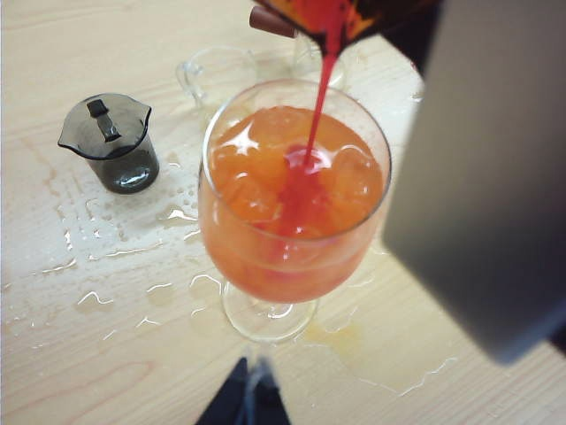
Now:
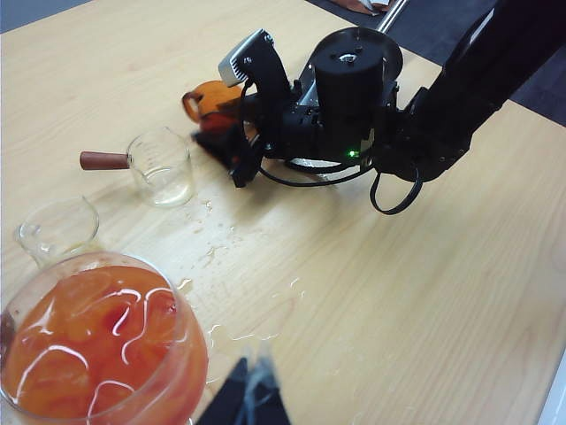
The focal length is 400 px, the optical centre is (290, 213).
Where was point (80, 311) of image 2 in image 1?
[275, 142]
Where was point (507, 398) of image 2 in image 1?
out of view
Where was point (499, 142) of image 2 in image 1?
out of view
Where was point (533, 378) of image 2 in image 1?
out of view
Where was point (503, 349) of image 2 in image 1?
out of view
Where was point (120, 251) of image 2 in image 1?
hidden
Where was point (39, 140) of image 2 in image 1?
out of view
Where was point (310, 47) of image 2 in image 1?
out of view
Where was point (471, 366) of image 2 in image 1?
out of view
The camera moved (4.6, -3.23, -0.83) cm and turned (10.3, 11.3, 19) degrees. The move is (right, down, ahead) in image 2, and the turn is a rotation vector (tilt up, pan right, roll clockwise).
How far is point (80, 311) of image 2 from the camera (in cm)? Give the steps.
Match in image 1: (275, 142)
Lens distortion: small
Without the rotation = (275, 142) rotated by (-10.3, -11.3, -19) degrees = (185, 235)
Disparity in x = 185 - 80 = 105 px
Pixels from centre = 185 - 290 = -105 px
Depth = (focal length * move right - pixels from centre * move ahead) / disparity = (400 * 4.6 - (-105) * (-0.83)) / 105 = (1840 - 87.15) / 105 = 1752.85 / 105 = 16.7 cm
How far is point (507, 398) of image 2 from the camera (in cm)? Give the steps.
Match in image 1: out of view, so can't triangulate
Depth by eye ≈ 34.2 cm
